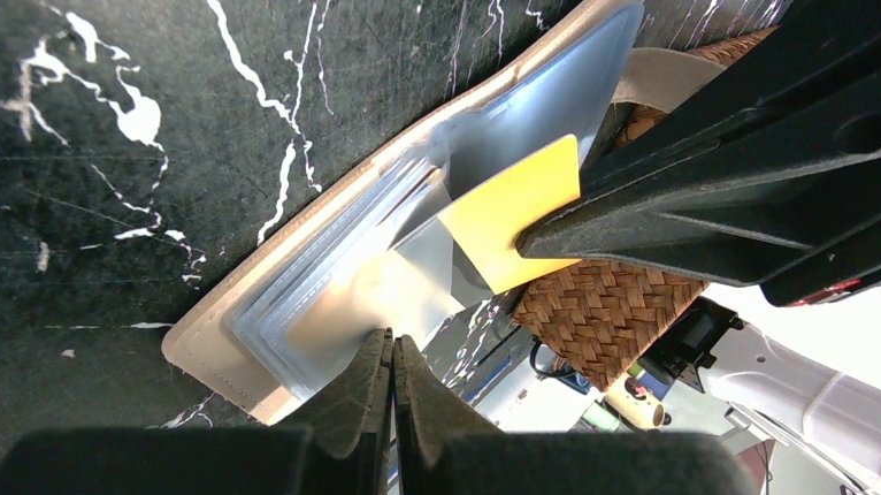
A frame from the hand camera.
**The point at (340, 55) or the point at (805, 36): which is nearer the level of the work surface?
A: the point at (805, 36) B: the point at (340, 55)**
B

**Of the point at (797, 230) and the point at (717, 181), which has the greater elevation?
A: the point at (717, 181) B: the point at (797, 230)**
B

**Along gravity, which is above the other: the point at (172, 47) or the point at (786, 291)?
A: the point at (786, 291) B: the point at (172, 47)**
A

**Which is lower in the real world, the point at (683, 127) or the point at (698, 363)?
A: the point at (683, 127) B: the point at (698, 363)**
A

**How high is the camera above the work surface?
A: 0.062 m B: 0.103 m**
A

